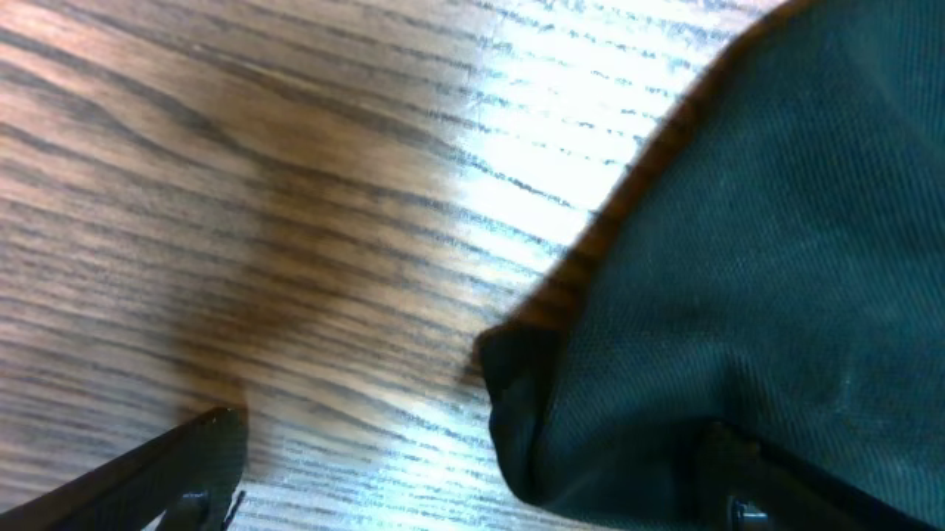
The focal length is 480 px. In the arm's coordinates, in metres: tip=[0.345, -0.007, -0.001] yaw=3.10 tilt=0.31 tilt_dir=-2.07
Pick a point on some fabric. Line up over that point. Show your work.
Fabric: at (762, 322)
Spot straight below the gripper: (464, 415)
Gap right in the image ≈ 0.060 m
Gap up in the image ≈ 0.022 m
Image right, in the arm's axes = (cos(yaw), sin(yaw)) = (cos(3.10), sin(3.10)) = (-0.999, 0.042)
Image up, in the arm's axes = (-sin(yaw), cos(yaw)) = (-0.042, -0.999)
Move = gap right × image right + gap up × image up = 0.060 × (-0.999, 0.042) + 0.022 × (-0.042, -0.999) = (-0.061, -0.019) m
Goal = tip + move = (0.345, -0.007) + (-0.061, -0.019) = (0.284, -0.026) m
Distance to move = √((-0.061)² + (-0.019)²) = 0.064 m
Lined up before moving (within 0.02 m)? 0.064 ≥ 0.02, so no
